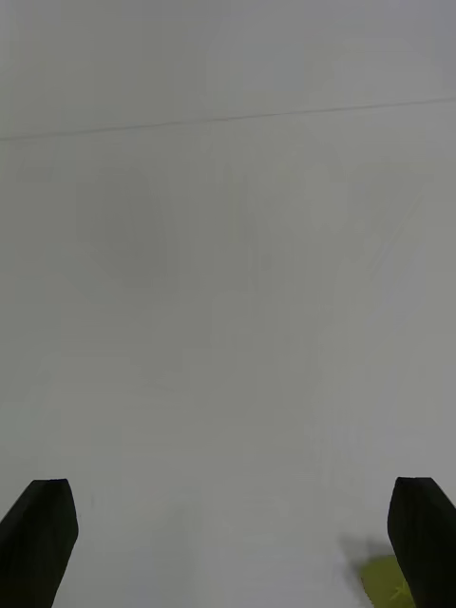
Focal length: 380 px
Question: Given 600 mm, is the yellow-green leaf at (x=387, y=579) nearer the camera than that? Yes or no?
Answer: yes

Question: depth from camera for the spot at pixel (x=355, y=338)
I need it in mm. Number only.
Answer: 265

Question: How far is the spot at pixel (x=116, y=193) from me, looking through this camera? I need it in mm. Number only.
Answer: 277

